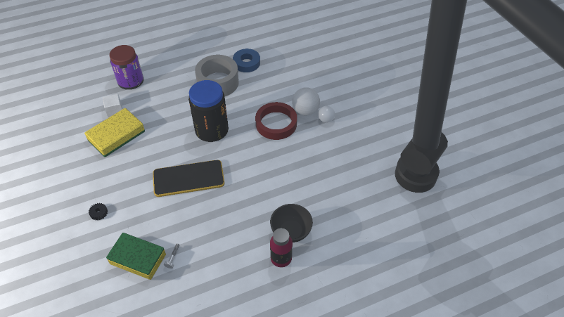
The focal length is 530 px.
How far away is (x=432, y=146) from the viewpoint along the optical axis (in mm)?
1057

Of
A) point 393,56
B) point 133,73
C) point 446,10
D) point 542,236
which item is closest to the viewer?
point 446,10

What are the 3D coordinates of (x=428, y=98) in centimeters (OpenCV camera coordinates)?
(26.7, -10.9, 96.5)

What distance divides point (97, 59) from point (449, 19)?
3.110 feet

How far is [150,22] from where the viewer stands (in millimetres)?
1505

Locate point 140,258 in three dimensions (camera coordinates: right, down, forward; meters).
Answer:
(-0.272, 0.192, 1.025)

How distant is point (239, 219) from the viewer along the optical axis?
111.1 centimetres

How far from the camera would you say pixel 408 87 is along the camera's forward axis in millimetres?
1348

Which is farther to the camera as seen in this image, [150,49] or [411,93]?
[150,49]

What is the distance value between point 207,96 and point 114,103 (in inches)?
10.35

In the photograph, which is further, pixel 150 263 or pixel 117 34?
pixel 117 34

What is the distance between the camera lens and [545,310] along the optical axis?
988 millimetres

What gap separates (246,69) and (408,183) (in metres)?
0.518

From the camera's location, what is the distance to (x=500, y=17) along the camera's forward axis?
152.2cm

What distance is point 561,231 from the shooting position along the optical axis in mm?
1091

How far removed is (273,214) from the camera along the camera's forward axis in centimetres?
107.7

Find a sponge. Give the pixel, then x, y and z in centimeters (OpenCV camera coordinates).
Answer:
(136, 256), at (-27.9, 18.8, 102.8)

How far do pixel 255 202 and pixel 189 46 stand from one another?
53.7 centimetres
